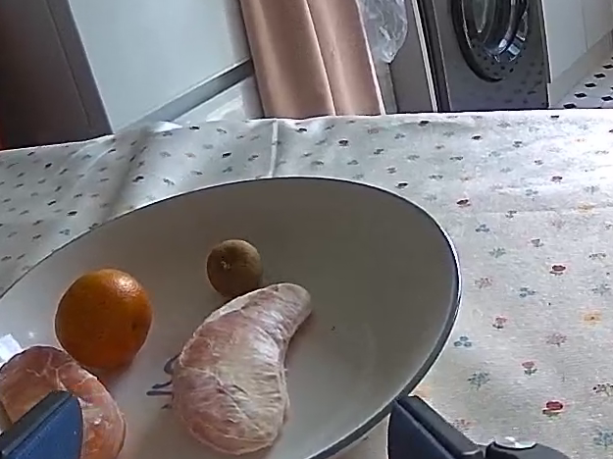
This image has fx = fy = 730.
- With y measured upward from the image's bottom edge, is the y of the peeled pinkish pomelo segment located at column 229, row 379 greater than the y of the small brown round fruit located at column 234, row 268?
= no
- Which is nearer to bumping into the top border of the picture: the peeled pinkish pomelo segment or the small brown round fruit located at column 234, row 268?
= the small brown round fruit
